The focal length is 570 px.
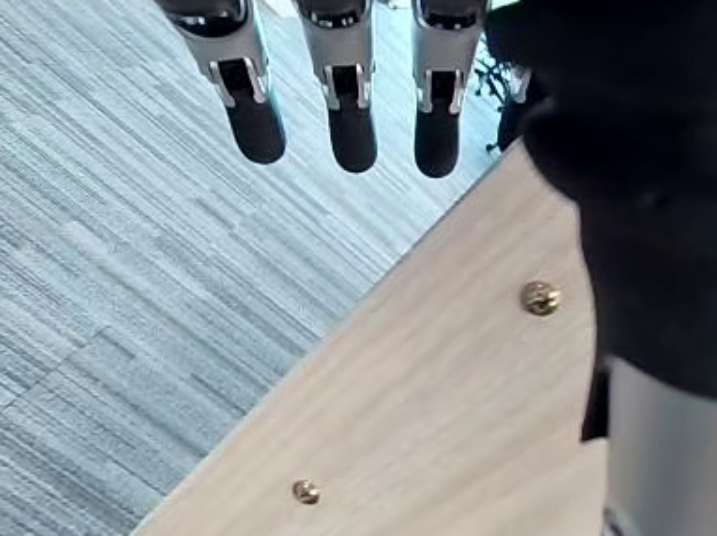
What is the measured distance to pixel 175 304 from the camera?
107.7 cm

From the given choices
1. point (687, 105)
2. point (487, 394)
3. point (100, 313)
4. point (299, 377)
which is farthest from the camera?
point (100, 313)

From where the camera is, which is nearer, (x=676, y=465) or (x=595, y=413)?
(x=676, y=465)

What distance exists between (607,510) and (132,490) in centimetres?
85.2

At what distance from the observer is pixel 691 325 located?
0.166ft

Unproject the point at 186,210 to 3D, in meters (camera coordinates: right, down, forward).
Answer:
(-0.366, -0.125, 1.279)

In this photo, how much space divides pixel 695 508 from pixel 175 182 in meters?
1.357

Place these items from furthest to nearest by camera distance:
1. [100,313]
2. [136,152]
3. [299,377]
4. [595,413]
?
1. [136,152]
2. [100,313]
3. [299,377]
4. [595,413]

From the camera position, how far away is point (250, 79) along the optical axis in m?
0.164

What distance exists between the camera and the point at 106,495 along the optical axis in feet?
2.564

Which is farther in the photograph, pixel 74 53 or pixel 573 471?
pixel 74 53

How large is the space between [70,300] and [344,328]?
91.2 cm

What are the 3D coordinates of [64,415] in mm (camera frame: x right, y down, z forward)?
(-394, 200, 821)

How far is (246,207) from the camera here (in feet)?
4.718

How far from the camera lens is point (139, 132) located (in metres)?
1.371

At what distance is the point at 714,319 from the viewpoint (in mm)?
49

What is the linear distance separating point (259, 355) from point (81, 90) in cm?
72.9

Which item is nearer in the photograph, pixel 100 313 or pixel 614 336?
pixel 614 336

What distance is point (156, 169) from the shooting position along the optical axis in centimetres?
131.7

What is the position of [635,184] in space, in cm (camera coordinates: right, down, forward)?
(2.4, -0.7, 4.7)

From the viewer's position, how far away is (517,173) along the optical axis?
12.1 cm

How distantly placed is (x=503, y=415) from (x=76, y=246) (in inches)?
40.62

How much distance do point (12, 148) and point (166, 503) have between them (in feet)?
3.545
